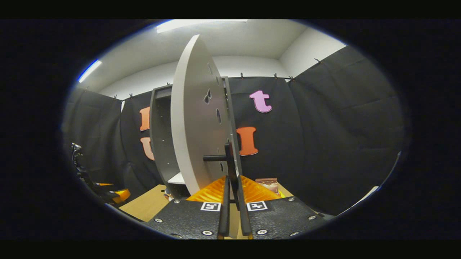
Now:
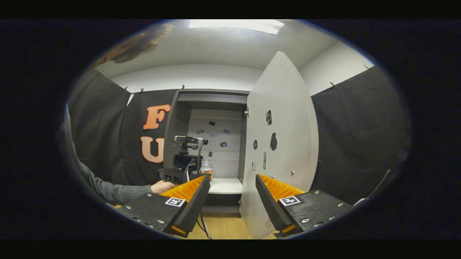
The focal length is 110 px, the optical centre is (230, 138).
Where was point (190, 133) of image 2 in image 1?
hidden
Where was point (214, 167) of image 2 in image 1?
hidden
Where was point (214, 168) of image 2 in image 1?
hidden
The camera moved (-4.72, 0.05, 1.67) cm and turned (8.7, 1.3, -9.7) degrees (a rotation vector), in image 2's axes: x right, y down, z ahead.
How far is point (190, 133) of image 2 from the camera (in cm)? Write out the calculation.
Match in image 1: hidden, so can't triangulate
Depth ≈ 78.0 cm
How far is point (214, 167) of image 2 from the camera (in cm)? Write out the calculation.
Match in image 1: hidden, so can't triangulate
Depth ≈ 79.9 cm
